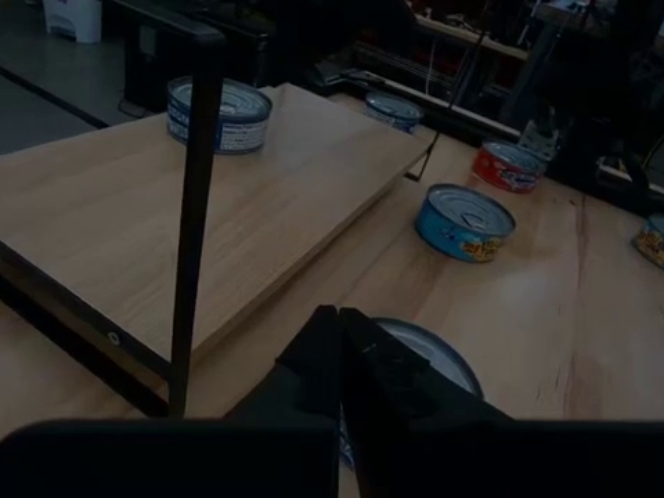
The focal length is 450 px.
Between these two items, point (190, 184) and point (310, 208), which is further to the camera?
point (310, 208)

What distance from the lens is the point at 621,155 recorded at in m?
0.623

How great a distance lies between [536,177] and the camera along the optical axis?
1.866 ft

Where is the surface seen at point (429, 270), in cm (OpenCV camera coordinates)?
(8.1, 1.8, 38.1)

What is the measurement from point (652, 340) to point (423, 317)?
0.683 ft

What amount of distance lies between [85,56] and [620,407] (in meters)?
3.459

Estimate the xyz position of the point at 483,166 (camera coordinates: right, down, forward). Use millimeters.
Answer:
(191, -104, 581)

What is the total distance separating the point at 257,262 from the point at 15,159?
0.173m

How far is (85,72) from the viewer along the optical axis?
2.673m

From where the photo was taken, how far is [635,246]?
1.750 feet

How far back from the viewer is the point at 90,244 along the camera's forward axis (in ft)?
0.755

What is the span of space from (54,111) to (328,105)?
226.6cm

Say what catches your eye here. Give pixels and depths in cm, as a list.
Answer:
- shelf board (163, 195): 28.5 cm

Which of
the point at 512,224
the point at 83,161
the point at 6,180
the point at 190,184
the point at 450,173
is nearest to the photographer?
the point at 190,184

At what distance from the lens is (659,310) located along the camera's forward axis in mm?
431

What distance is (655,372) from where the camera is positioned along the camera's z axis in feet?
1.152

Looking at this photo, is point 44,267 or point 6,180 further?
point 6,180

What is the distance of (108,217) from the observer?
252 mm
